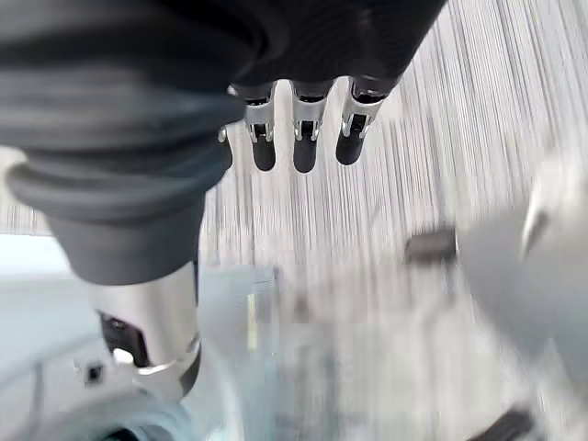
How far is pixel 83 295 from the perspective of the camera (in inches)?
9.46

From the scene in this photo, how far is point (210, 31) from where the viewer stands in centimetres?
4.8

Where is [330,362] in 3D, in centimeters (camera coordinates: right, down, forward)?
(9.9, 25.2, 57.2)

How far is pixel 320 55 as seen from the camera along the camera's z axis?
69 mm

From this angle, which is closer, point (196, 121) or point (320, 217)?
point (196, 121)

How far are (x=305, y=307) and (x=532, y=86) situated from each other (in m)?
0.565

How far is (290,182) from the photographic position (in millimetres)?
616

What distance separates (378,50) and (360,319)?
21.45 inches

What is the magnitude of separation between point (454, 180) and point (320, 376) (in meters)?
0.449

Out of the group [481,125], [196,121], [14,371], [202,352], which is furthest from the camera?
[481,125]

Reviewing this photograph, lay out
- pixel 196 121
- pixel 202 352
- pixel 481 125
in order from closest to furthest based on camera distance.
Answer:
pixel 196 121 < pixel 202 352 < pixel 481 125

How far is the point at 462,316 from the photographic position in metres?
0.505

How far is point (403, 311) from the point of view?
1.755 feet

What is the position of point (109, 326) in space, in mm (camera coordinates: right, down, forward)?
(-40, 21, 68)

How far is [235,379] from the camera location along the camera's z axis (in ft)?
1.364

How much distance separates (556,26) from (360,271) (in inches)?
21.41

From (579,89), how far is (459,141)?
19.9 centimetres

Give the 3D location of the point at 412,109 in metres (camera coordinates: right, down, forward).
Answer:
(0.253, -0.238, 0.551)

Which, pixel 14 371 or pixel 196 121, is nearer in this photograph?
pixel 196 121

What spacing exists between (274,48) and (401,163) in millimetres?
551

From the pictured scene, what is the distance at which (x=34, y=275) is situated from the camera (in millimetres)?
213

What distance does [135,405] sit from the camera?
27.8 centimetres

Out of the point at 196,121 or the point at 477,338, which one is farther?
the point at 477,338
